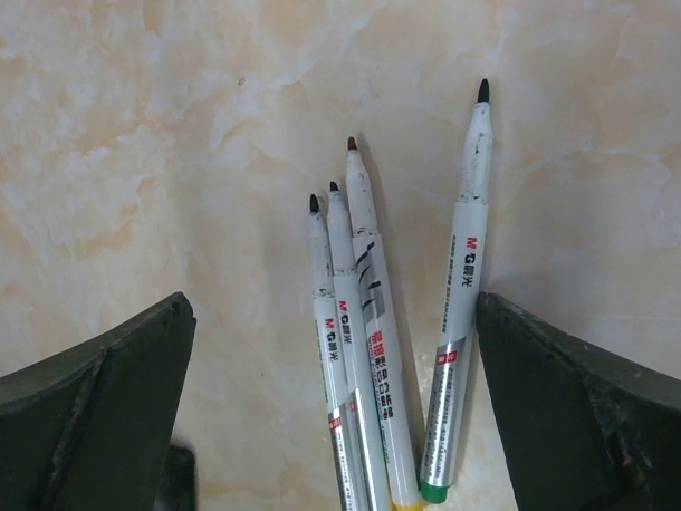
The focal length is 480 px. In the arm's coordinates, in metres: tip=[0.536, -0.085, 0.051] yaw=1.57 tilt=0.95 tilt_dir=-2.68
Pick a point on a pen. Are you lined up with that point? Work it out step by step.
Pen: at (470, 218)
Going straight down, the gripper lands at: (361, 298)
Gap right in the image ≈ 0.036 m
Gap up in the image ≈ 0.027 m
Image right, in the arm's axes = (cos(yaw), sin(yaw)) = (cos(1.57), sin(1.57)) = (0.001, 1.000)
Image up, in the arm's axes = (-sin(yaw), cos(yaw)) = (-1.000, 0.001)
Move = gap right * image right + gap up * image up = 0.036 * (0.001, 1.000) + 0.027 * (-1.000, 0.001) = (-0.027, 0.036) m
New position = tip + move = (0.536, -0.085) + (-0.027, 0.036) = (0.509, -0.049) m
Distance to move = sqrt((-0.027)^2 + 0.036^2) = 0.045 m
Lined up (within 0.02 m)? 0.045 >= 0.02, so no
